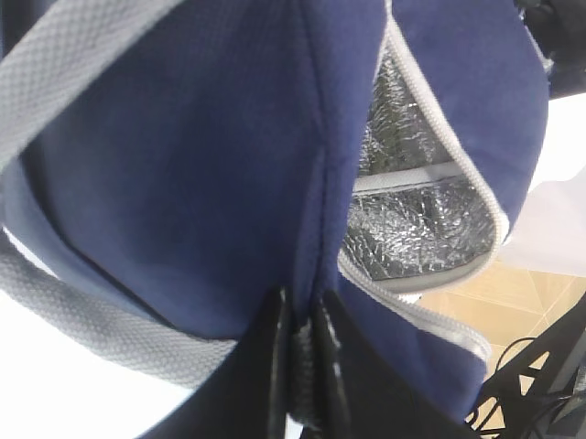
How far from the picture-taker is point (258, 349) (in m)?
0.09

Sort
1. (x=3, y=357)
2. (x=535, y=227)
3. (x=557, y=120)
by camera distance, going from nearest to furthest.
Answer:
1. (x=3, y=357)
2. (x=557, y=120)
3. (x=535, y=227)

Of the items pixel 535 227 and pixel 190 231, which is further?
pixel 535 227

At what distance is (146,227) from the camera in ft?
0.43

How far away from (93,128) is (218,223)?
4.3 cm

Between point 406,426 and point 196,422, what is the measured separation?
0.096 ft

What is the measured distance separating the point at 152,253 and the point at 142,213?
1.2 centimetres

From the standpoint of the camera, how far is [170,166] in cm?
12.8

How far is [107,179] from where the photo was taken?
12.8cm

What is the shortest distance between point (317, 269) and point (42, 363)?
0.20m

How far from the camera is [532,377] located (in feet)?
1.88

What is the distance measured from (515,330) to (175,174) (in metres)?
1.84

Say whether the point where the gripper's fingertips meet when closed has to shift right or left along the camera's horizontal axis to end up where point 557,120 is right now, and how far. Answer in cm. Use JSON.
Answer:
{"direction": "right", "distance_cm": 27.2}

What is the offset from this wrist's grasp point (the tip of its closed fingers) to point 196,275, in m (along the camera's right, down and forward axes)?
(-0.031, -0.015, 0.012)

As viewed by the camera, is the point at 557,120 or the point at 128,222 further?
the point at 557,120

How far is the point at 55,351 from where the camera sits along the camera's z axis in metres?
0.24

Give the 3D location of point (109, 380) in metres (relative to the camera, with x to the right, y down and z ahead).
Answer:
(-0.104, 0.099, 0.256)

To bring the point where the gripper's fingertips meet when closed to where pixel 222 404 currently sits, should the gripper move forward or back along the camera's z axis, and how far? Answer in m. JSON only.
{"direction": "back", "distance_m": 0.051}

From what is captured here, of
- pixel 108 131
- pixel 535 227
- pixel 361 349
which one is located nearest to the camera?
pixel 361 349

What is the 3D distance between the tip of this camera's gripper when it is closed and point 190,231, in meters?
0.04

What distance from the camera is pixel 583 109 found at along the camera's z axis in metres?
0.50

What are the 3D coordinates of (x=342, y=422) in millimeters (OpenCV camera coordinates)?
(7, 31, 64)

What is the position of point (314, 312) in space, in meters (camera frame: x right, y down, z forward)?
(0.005, 0.025, 0.103)

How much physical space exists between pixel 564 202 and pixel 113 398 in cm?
126.4

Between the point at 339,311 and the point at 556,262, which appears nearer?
the point at 339,311

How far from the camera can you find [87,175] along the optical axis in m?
0.13

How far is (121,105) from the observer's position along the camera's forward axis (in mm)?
124
